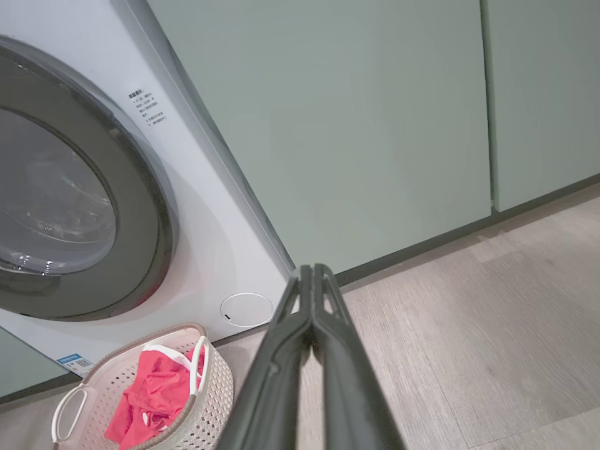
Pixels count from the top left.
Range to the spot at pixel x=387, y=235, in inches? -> About 24.5 in.
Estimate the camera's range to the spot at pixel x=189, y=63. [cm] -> 43.9 cm.
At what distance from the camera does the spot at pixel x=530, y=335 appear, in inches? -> Somewhere near 18.8 in.
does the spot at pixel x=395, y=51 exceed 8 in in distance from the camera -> yep
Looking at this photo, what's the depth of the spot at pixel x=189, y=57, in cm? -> Maybe 43.5 cm.
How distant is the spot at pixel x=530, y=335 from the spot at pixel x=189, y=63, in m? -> Approximately 0.679 m.
